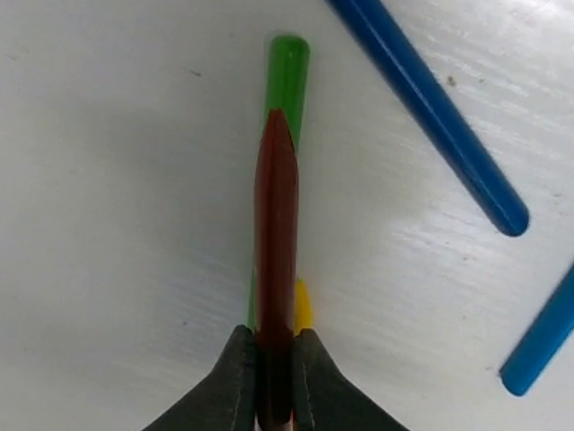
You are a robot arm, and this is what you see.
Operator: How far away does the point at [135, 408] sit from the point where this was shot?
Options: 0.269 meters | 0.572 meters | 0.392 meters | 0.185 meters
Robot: 0.185 meters
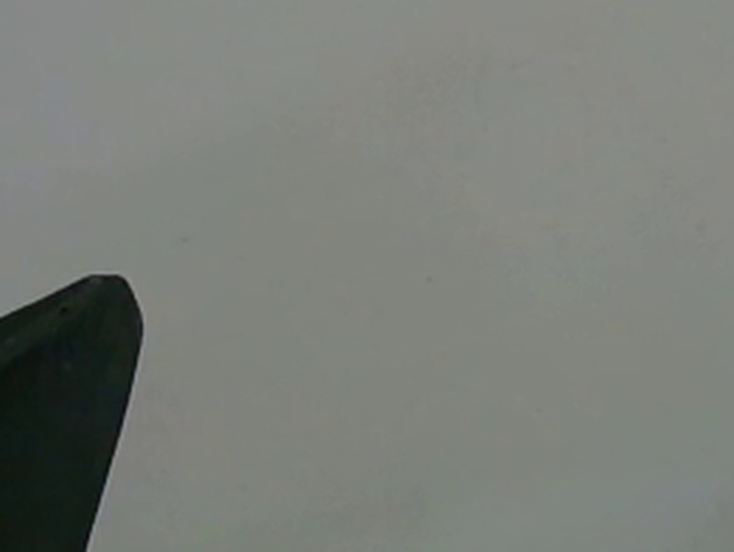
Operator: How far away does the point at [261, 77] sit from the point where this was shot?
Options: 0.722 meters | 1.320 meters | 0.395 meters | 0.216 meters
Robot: 0.395 meters
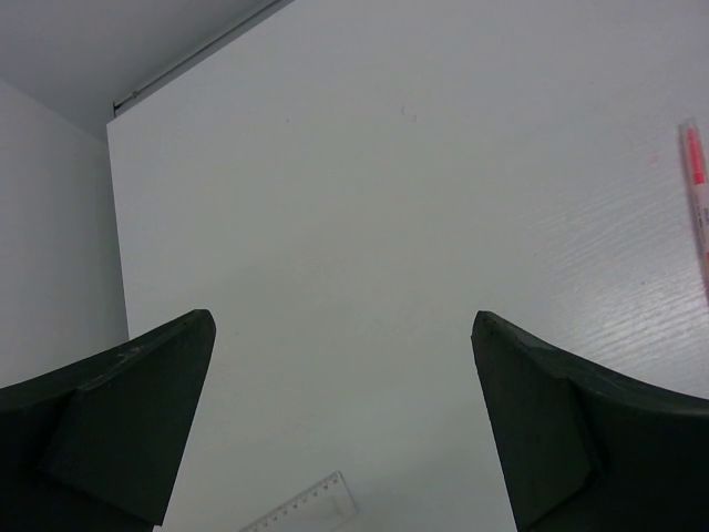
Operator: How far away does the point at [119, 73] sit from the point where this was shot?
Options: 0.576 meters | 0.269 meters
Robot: 0.576 meters
